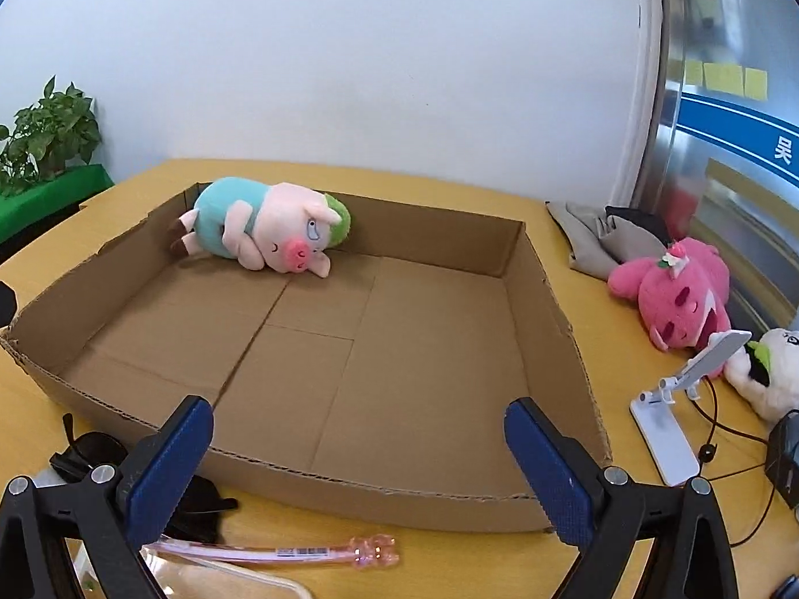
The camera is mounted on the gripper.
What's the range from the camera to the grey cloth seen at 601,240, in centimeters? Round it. 52 cm
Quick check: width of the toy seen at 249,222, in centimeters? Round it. 10 cm
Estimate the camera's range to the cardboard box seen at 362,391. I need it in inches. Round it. 11 in
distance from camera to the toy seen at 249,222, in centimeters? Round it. 36 cm
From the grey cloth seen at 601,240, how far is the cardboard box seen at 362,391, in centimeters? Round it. 53 cm
